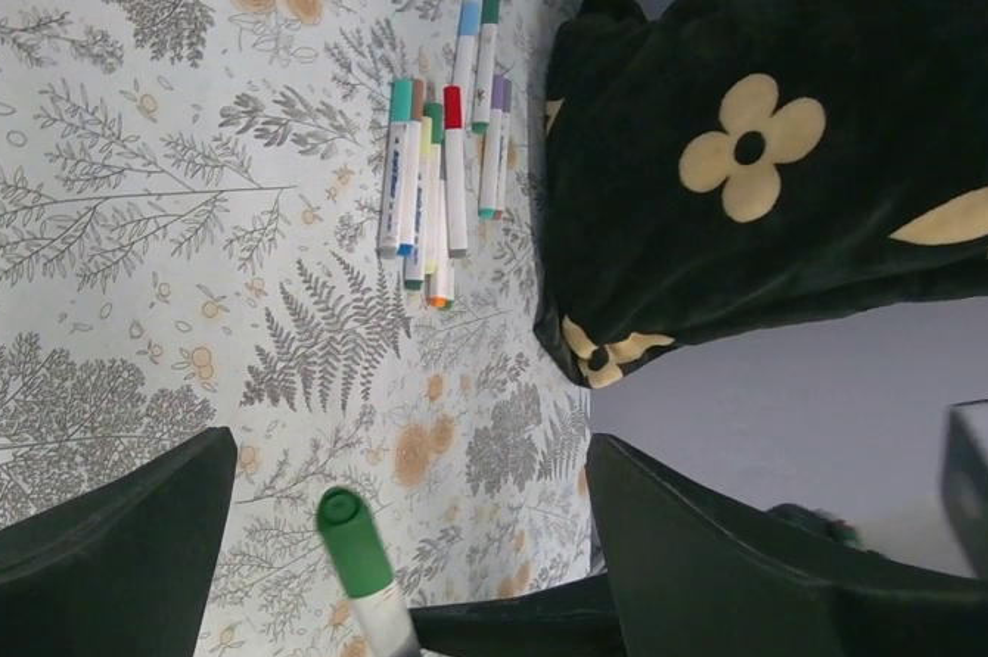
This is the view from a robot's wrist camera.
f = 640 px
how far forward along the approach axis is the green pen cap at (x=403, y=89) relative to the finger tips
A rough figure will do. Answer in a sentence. The remaining forward travel before the fingers are even with the green pen cap at (x=403, y=89) is 13 inches.
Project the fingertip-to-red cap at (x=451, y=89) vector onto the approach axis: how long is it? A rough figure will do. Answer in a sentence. The gripper's remaining advance to be level with the red cap at (x=451, y=89) is 14 inches.
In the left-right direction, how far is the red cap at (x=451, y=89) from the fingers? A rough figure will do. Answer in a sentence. The TCP must translate sideways to align with the red cap at (x=451, y=89), by 1 inch to the right.
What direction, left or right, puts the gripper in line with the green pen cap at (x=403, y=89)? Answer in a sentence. To center on the green pen cap at (x=403, y=89), the arm must translate left.
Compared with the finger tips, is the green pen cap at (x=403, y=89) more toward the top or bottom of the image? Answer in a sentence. The green pen cap at (x=403, y=89) is nearer the top of the image than the finger tips.
